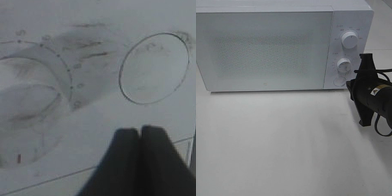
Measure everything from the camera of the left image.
object width the round button seen at column 155, row 69:
3.6 centimetres
